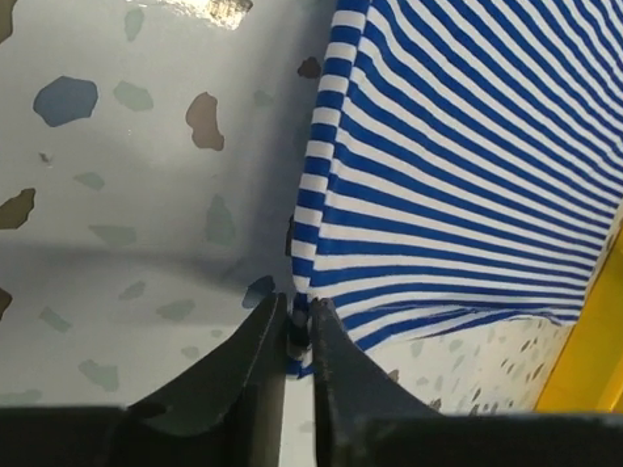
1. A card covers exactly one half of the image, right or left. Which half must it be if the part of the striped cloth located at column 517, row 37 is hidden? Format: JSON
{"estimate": "right"}
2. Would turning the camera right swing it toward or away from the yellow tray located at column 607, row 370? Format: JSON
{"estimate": "toward"}
